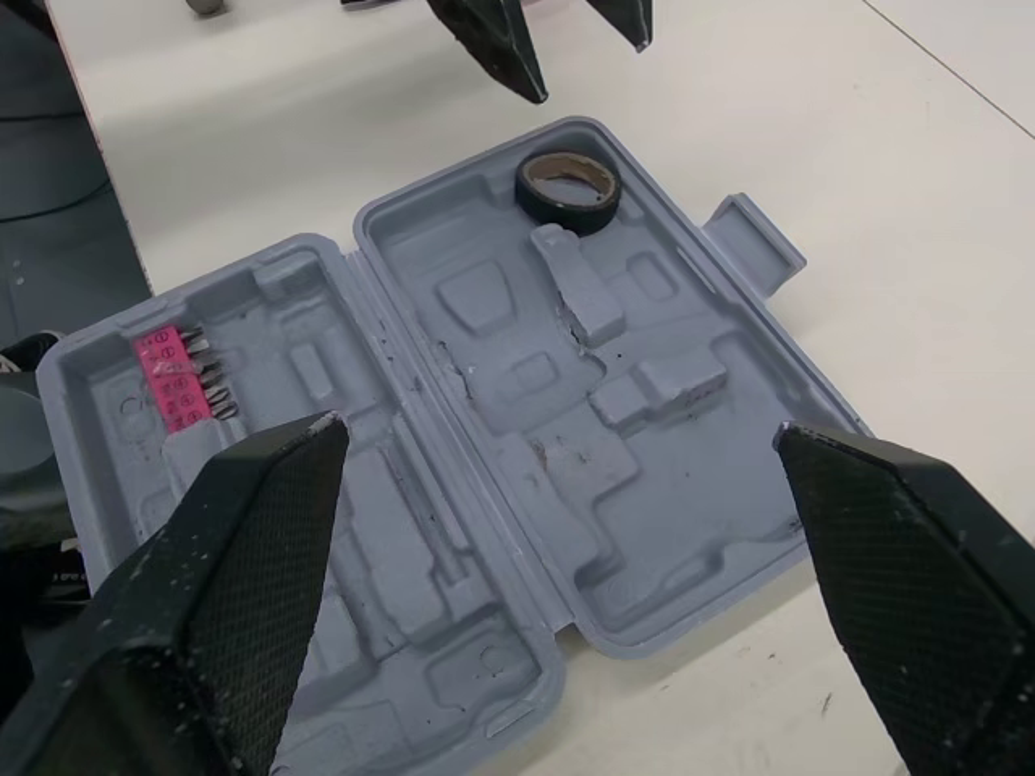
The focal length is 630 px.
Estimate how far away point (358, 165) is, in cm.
29.3
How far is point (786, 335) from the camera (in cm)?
22.9
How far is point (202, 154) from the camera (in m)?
0.30
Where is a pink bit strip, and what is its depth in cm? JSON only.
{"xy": [170, 371], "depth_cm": 23.1}
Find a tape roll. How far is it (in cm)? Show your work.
Position in the image: (566, 209)
Opposite edges: (516, 175), (619, 205)
Apparent size = sqrt((619 - 516)^2 + (205 - 175)^2) = 107 px
Physical size ≈ 4.5 cm
Distance from the camera = focal length * physical size / apparent size = 630 * 4.5 / 107 = 26.5 cm
